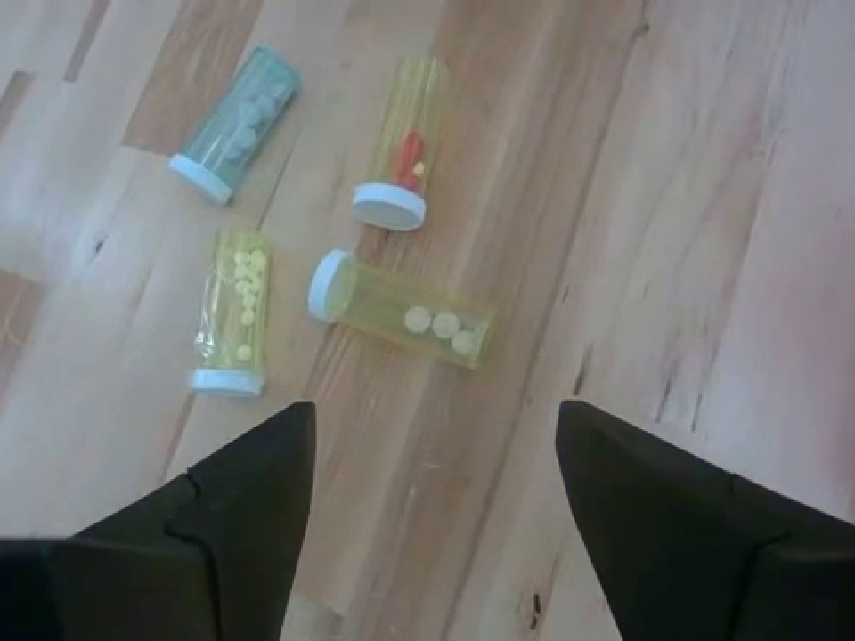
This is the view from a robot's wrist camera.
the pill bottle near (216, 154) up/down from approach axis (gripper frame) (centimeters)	up by 3.8
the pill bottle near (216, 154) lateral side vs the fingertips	left
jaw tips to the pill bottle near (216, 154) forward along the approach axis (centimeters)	14.7
